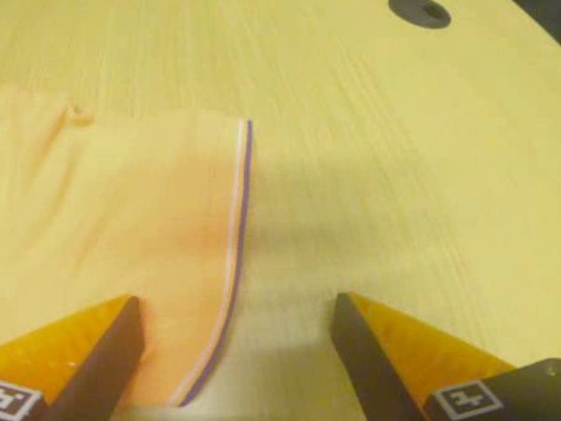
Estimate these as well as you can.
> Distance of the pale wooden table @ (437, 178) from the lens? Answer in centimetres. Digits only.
21.1
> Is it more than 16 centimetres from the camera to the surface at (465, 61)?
yes
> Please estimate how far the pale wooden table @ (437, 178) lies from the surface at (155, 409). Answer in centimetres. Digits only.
18.9
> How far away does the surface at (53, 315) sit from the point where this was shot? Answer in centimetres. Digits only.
14.2
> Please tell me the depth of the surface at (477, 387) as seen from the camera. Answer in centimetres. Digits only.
8.2
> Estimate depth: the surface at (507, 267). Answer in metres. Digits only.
0.191
